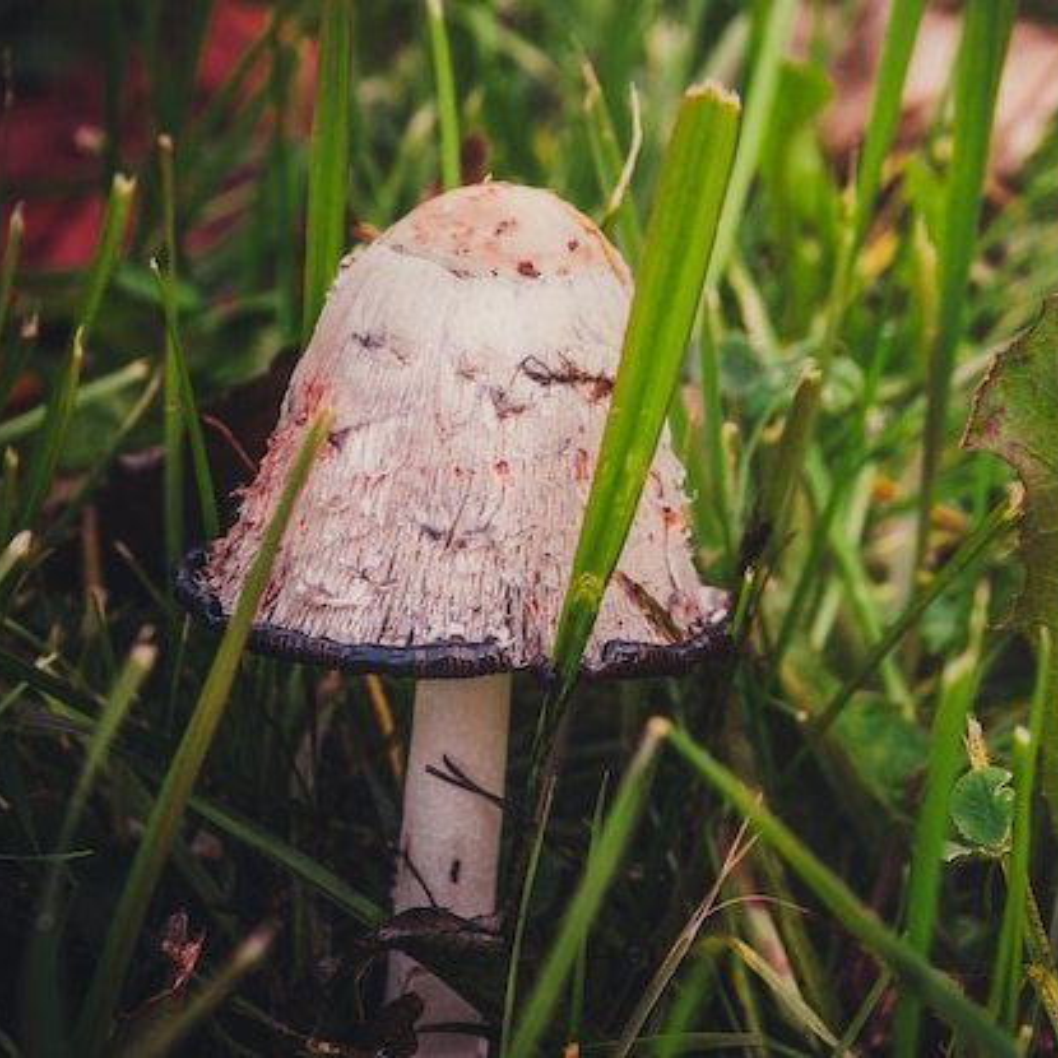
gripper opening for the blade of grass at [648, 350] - 0.2 in
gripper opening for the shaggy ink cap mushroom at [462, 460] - 2.0 in
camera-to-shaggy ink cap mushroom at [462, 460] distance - 9.3 in
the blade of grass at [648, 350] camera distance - 8.9 in
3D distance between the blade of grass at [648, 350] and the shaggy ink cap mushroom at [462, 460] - 0.9 in
